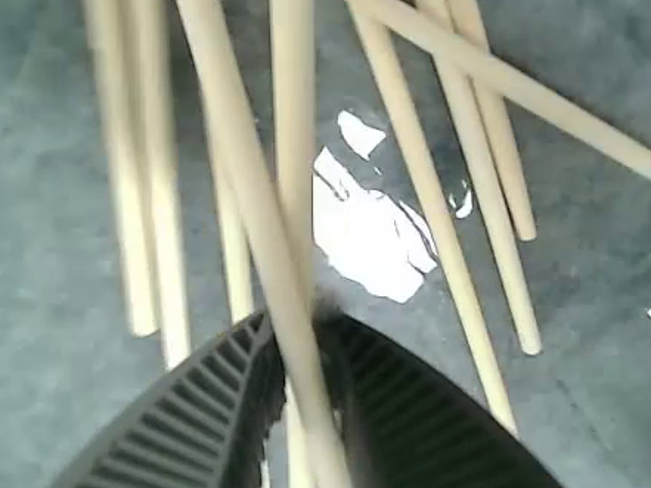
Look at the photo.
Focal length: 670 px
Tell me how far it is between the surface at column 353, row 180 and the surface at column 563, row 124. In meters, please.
0.046 meters.
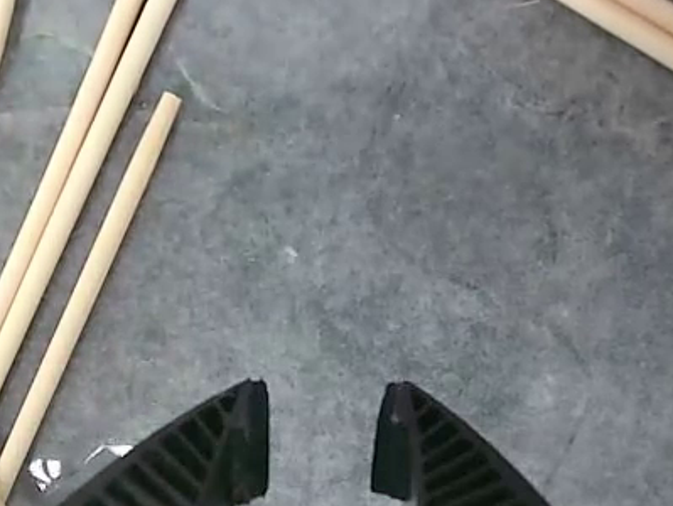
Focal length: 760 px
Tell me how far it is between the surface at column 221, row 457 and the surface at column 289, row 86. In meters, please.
0.098 meters.
